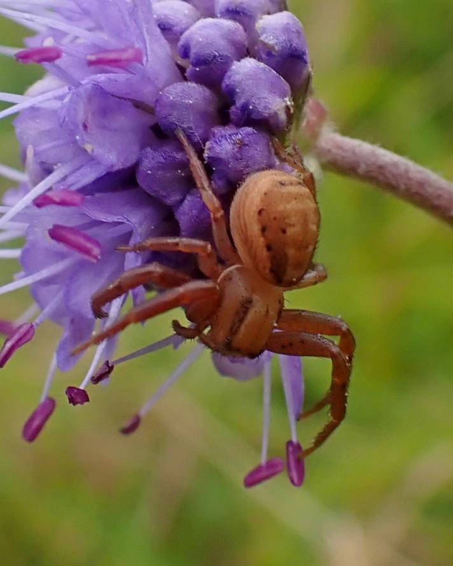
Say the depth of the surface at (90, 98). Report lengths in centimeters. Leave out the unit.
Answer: 4.2
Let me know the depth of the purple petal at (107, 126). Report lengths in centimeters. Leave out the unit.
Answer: 4.2
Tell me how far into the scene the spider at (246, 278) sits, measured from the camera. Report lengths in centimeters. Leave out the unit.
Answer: 4.5
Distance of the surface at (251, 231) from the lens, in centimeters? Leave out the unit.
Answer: 4.2
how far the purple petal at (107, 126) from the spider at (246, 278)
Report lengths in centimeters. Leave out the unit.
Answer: 0.8
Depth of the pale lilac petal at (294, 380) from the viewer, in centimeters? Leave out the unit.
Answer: 4.9
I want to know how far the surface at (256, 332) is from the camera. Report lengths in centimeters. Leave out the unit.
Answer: 4.5
